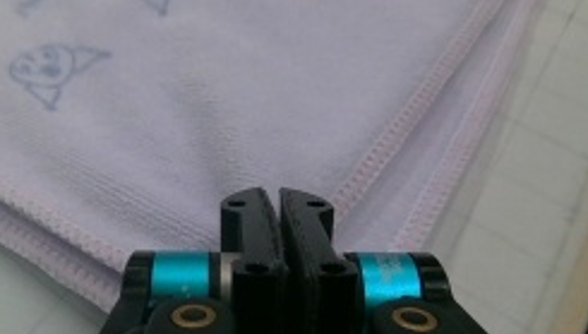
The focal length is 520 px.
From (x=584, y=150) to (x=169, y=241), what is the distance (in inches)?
4.97

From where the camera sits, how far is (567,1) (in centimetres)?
20.8

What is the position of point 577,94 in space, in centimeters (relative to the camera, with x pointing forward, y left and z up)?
(18.0, -8.8, 2.2)

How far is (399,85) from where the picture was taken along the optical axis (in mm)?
171

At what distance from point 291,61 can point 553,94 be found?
0.083 metres

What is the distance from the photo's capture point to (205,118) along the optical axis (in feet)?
0.470

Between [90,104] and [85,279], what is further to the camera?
[90,104]

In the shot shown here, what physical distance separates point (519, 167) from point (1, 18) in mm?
166

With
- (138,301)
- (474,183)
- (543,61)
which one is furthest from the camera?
(543,61)

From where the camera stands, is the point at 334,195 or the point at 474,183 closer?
the point at 334,195

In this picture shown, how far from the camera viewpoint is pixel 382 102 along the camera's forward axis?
0.540 feet

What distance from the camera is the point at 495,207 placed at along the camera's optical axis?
0.490 feet

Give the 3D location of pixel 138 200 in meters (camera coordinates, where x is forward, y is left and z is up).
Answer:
(0.118, 0.036, -0.008)

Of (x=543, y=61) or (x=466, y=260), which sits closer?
(x=466, y=260)

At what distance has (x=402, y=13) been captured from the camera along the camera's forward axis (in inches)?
7.54

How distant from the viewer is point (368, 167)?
139mm

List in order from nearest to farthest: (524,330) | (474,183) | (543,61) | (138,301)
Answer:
(138,301)
(524,330)
(474,183)
(543,61)

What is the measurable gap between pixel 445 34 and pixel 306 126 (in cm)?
6.8

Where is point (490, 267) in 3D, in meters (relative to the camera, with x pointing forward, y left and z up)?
(0.138, -0.049, -0.026)

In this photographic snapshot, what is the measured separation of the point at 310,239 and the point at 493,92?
11.2 cm

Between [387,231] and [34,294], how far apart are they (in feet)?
0.282

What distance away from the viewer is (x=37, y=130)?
0.131 m

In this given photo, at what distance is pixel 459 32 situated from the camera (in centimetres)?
18.9
